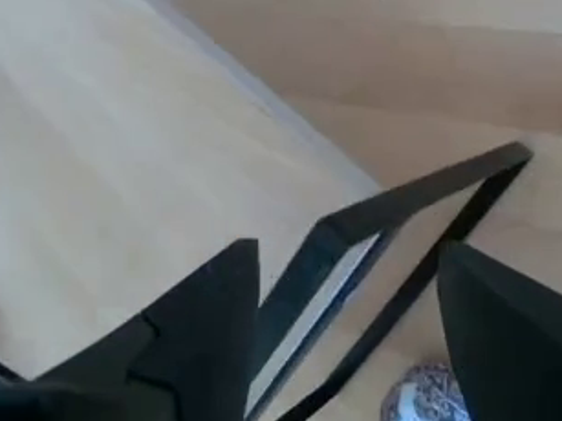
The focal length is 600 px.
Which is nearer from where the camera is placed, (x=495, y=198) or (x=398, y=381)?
(x=495, y=198)

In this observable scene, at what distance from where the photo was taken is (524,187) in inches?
11.56

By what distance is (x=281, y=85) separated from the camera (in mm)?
365

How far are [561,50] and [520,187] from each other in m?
0.069

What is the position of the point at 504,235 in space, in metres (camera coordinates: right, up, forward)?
(0.116, -0.013, 0.305)

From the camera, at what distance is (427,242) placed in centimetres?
32.9

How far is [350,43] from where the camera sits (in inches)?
13.06

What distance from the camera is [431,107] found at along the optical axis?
313 mm

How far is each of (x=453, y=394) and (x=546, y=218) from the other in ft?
0.337

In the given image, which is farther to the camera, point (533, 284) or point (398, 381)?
point (398, 381)

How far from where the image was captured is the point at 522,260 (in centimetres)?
30.3

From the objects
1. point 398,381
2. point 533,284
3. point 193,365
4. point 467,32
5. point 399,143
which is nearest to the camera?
point 193,365

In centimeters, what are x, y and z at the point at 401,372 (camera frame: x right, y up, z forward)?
(7.2, -9.6, 35.9)

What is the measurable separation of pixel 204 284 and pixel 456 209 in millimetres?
253

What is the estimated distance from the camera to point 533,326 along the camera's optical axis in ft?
0.237

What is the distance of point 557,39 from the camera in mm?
269

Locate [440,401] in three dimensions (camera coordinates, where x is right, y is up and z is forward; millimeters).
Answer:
(83, -98, 312)

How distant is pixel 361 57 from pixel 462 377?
0.261m

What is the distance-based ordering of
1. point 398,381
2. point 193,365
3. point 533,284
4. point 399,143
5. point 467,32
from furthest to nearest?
1. point 398,381
2. point 399,143
3. point 467,32
4. point 533,284
5. point 193,365

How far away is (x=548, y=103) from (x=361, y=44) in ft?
0.347

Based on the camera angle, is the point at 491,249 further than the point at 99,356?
Yes

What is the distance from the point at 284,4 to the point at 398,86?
0.090 meters

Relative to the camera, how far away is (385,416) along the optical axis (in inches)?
12.97
